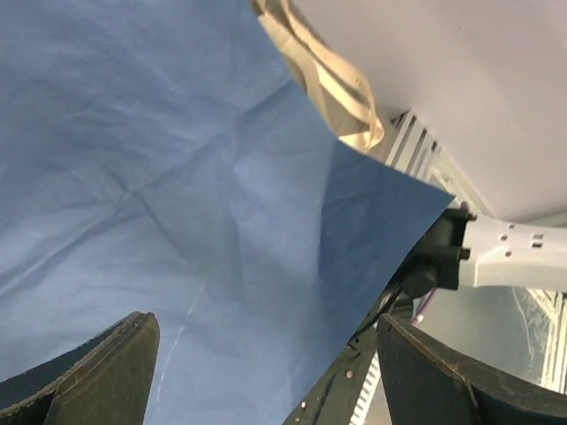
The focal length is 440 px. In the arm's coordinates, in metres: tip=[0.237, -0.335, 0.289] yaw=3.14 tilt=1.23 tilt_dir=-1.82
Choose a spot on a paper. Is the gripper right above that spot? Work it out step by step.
Paper: at (123, 153)
Going straight down, the gripper lands at: (84, 364)
Error right in the picture ≈ 0.013 m
Error up in the picture ≈ 0.194 m
Picture right, in the arm's axes = (cos(yaw), sin(yaw)) = (cos(3.14), sin(3.14)) = (-1.000, 0.002)
Picture up, in the arm's axes = (-sin(yaw), cos(yaw)) = (-0.002, -1.000)
Move = error right × picture right + error up × picture up = 0.013 × (-1.000, 0.002) + 0.194 × (-0.002, -1.000) = (-0.013, -0.194) m
Goal = tip + move = (0.237, -0.335) + (-0.013, -0.194) = (0.224, -0.529) m
Distance to move = √((-0.013)² + (-0.194)²) = 0.194 m
Lined up (within 0.02 m)? 0.194 ≥ 0.02, so no
